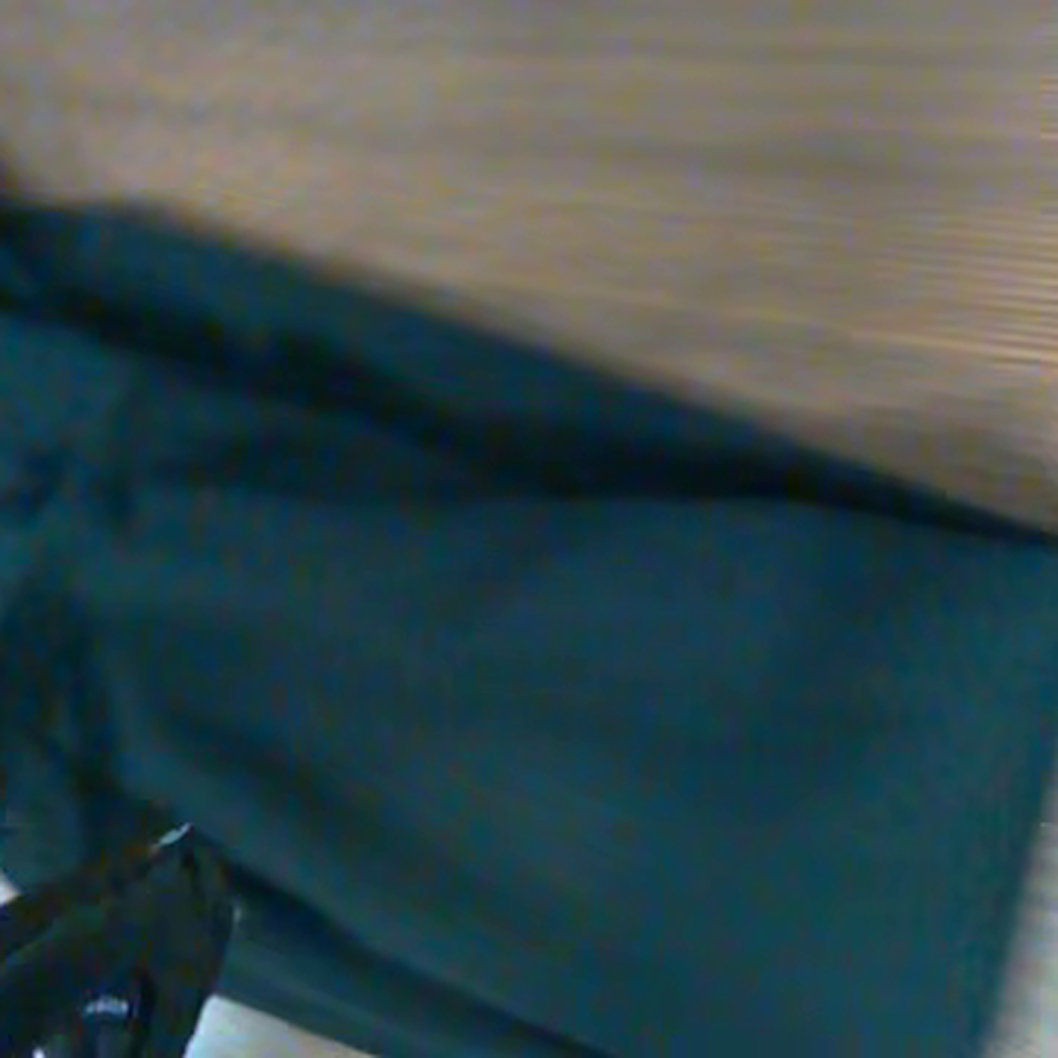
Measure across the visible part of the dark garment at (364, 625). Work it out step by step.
Real size ≈ 18.2 cm
Edges: (233, 994), (470, 330)
Apparent size = √((470 - 233)² + (994 - 330)²) = 705 px
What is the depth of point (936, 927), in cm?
18.9
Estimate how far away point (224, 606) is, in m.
0.249
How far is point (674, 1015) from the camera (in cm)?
20.6
